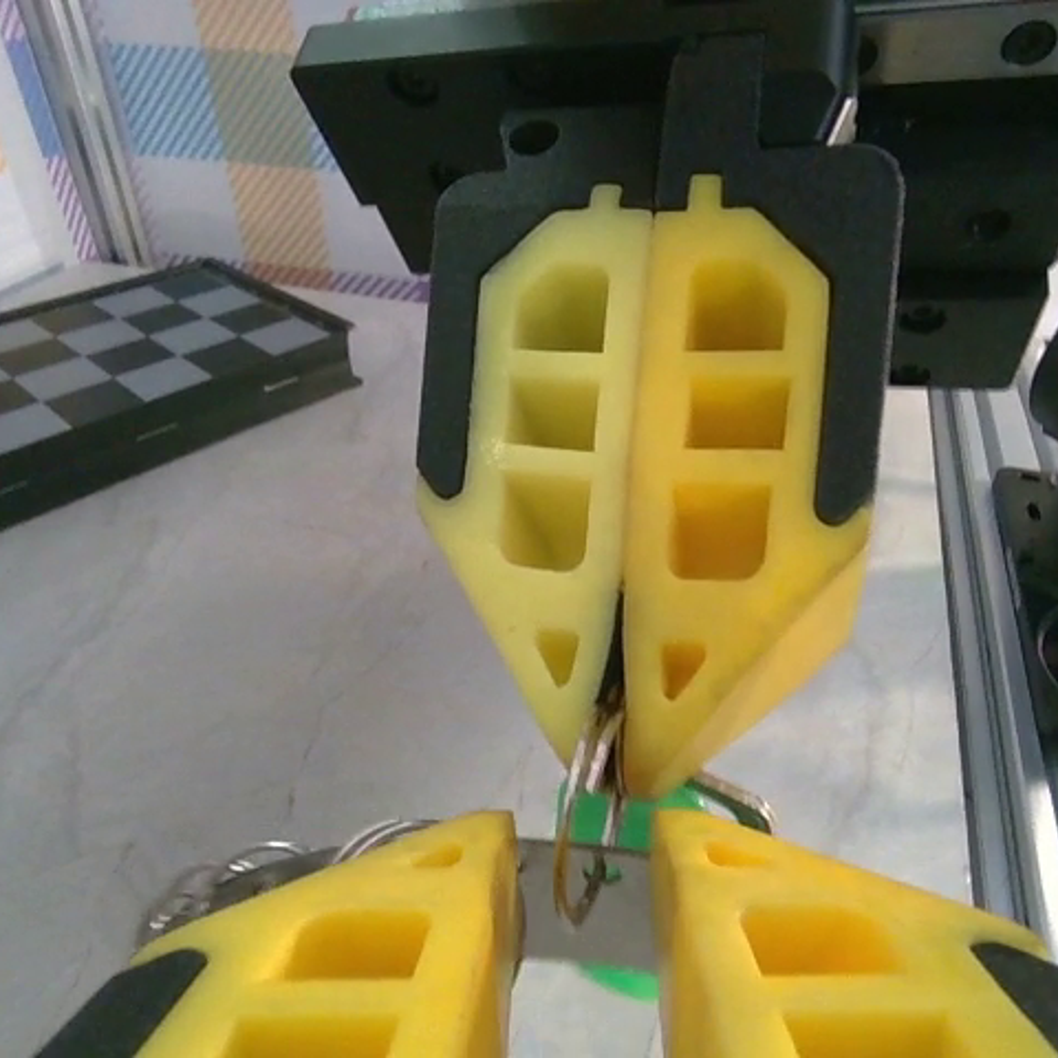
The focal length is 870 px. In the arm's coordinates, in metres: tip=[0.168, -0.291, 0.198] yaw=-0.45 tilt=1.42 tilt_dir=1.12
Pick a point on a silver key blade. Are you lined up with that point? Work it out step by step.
Silver key blade: pixel (589, 913)
Spot straight below the gripper: (583, 896)
Gap right in the image ≈ 0.001 m
Gap up in the image ≈ 0.000 m
Image right, in the arm's axes = (cos(yaw), sin(yaw)) = (cos(-0.45), sin(-0.45)) = (0.900, -0.435)
Image up, in the arm's axes = (-sin(yaw), cos(yaw)) = (0.435, 0.900)
Move = gap right * image right + gap up * image up = 0.001 * (0.900, -0.435) + 0.000 * (0.435, 0.900) = (0.001, 0.000) m
New position = tip + move = (0.168, -0.291) + (0.001, 0.000) = (0.169, -0.291) m
Length of the move = sqrt(0.001^2 + 0.000^2) = 0.001 m
Lined up (within 0.02 m)? 0.001 < 0.02, so yes
